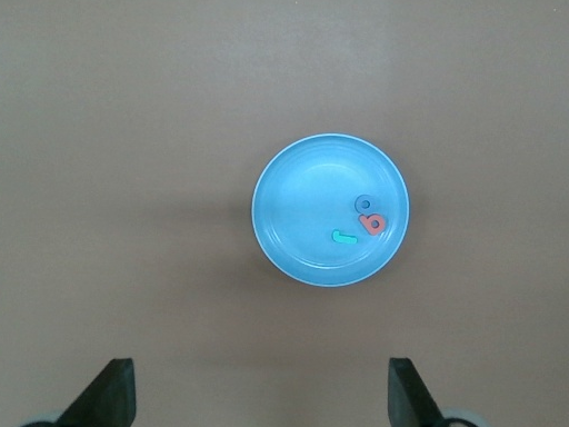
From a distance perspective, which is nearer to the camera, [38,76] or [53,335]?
[38,76]

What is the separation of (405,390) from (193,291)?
1.629 ft

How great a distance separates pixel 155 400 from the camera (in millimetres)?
632

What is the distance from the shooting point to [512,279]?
58.0 cm

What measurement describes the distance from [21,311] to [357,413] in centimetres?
49.8

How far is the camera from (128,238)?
0.58 m

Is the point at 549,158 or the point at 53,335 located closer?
the point at 549,158

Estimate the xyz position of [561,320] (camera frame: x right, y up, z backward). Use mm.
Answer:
(385, -149, -590)

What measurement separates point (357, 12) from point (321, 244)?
0.29m

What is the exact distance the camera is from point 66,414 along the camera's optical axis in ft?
0.38

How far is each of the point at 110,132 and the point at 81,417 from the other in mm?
491

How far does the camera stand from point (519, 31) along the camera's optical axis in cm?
51.0

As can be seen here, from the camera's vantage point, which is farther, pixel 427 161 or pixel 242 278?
pixel 242 278

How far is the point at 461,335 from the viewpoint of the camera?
1.962ft

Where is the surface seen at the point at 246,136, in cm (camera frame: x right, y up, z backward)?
(-4.8, 9.8, -54.7)

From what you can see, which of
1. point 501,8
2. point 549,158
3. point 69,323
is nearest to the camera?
point 501,8

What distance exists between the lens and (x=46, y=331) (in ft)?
2.01

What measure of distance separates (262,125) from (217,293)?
0.23 m

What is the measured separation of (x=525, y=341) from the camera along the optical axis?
0.60 m

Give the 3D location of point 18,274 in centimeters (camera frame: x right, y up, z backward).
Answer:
(-36.6, -8.3, -59.5)

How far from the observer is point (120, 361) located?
14.6 cm

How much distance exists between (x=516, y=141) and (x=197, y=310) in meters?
0.48

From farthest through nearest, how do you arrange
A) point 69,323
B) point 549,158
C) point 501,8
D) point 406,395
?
point 69,323, point 549,158, point 501,8, point 406,395
